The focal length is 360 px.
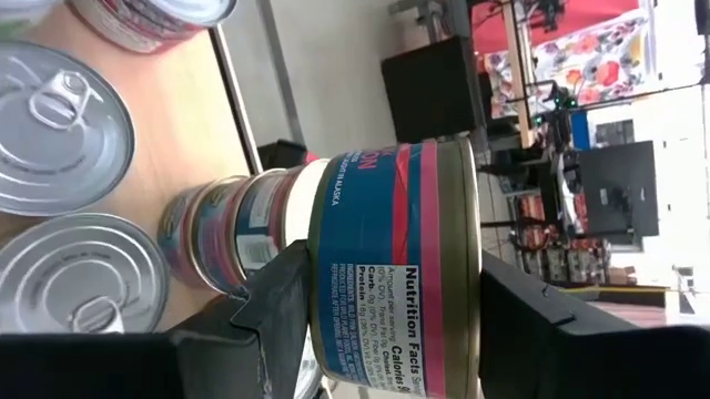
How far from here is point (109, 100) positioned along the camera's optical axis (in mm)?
202

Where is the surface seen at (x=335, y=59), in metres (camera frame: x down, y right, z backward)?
(-0.792, -0.099, -2.078)

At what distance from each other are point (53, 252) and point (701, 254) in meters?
5.455

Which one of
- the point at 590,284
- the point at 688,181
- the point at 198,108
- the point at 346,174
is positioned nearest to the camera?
the point at 346,174

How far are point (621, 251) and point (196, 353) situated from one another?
5397mm

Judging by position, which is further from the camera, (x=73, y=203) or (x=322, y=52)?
(x=322, y=52)

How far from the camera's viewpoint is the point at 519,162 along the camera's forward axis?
2866 millimetres

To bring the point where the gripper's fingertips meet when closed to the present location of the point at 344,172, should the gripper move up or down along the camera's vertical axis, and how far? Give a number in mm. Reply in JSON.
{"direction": "up", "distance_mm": 26}

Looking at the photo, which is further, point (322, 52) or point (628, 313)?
point (628, 313)

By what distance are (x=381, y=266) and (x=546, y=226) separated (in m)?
3.259

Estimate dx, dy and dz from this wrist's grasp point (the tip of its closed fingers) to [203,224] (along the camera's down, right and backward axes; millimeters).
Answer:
(-2, -102, -112)

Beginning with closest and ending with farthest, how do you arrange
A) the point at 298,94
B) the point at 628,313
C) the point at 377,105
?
1. the point at 298,94
2. the point at 377,105
3. the point at 628,313

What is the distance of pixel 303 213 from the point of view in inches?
7.32

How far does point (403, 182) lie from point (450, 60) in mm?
2406

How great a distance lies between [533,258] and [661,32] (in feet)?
9.040

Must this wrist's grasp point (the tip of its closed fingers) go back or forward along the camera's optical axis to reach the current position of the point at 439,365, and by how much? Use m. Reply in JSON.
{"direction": "back", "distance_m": 0.021}

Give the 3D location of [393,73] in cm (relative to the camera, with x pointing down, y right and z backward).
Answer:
(-84.5, 27.7, -247.5)

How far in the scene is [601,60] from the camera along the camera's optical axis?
3605 mm

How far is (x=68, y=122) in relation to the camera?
18.4cm

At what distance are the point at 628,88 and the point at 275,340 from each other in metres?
4.601

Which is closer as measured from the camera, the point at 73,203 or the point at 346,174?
the point at 346,174

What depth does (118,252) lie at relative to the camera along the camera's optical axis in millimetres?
198

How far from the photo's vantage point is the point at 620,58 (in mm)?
3535

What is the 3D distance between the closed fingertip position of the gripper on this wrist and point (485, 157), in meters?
3.102

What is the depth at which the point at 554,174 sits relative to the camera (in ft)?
8.813

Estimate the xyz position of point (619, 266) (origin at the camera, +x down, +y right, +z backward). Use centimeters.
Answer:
(84.2, 322.9, -433.3)

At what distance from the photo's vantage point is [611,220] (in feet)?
8.347
